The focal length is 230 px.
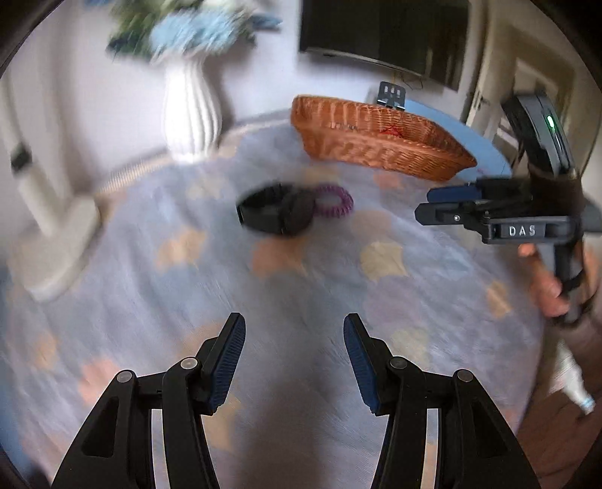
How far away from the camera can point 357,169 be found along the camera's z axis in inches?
12.16

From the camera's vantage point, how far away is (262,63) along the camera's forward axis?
32.0 cm

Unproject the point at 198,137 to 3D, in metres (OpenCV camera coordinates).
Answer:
(-0.131, -0.159, 0.263)

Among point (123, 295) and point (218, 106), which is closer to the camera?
point (123, 295)

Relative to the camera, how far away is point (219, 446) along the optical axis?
106mm

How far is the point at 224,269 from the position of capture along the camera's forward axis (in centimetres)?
19.2

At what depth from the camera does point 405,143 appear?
9.81 inches

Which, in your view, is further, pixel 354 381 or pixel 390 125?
pixel 390 125

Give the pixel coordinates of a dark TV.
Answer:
(383, 34)

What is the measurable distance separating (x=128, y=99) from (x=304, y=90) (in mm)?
364

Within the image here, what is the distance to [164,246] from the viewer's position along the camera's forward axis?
202 millimetres

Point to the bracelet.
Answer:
(334,201)

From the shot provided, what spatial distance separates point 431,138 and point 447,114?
3.754 ft

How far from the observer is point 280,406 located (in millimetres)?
129

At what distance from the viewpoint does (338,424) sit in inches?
4.80

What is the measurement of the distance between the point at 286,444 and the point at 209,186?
27.3 cm

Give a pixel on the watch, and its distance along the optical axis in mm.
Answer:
[276,212], 187 mm

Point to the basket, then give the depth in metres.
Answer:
(376, 147), 0.264 metres

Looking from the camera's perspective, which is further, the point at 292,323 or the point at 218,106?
the point at 218,106

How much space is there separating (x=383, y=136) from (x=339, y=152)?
6.7 cm

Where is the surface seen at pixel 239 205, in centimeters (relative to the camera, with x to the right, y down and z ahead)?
(-5.2, -4.7, 20.8)
